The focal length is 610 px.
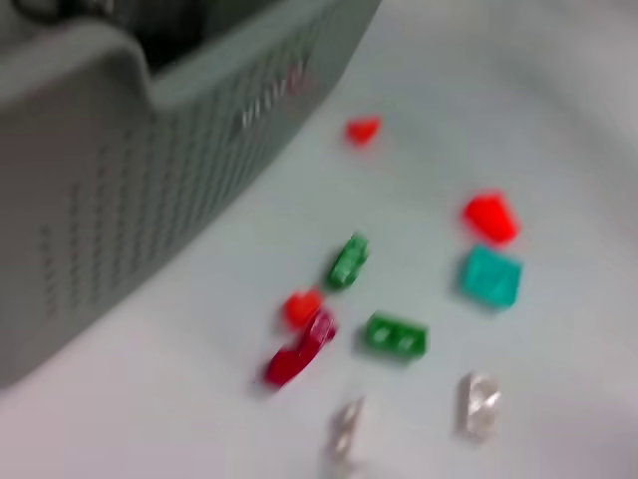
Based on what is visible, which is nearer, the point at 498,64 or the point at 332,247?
the point at 332,247

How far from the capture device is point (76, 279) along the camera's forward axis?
22.6 cm

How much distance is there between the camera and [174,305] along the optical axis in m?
0.309

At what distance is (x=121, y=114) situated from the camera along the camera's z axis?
164 millimetres

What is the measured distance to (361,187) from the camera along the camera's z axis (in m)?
0.390

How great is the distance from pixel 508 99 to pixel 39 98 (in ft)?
1.396

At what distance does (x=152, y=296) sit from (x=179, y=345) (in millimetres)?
29

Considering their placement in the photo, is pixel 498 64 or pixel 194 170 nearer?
pixel 194 170

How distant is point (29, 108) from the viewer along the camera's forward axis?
0.128m

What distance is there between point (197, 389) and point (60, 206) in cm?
14.2

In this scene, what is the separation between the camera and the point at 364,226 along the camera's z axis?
374 millimetres

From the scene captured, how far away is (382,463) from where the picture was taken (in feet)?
0.984

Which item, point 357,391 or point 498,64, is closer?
point 357,391

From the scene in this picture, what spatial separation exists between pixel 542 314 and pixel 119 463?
25.9 centimetres

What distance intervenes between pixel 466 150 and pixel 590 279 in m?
0.122

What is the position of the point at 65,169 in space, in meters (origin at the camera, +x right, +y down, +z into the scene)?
(-0.066, -0.020, 0.163)

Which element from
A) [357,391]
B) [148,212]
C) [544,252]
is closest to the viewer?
[148,212]

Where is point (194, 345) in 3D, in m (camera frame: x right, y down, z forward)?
(-0.058, 0.051, 0.301)

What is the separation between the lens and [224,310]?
1.036 ft

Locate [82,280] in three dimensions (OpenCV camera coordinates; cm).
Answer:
(-8.7, 1.4, 23.0)

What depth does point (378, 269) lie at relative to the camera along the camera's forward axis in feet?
1.180

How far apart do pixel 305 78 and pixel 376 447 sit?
0.185 m

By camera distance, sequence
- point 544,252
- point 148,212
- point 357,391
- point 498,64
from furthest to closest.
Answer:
point 498,64, point 544,252, point 357,391, point 148,212
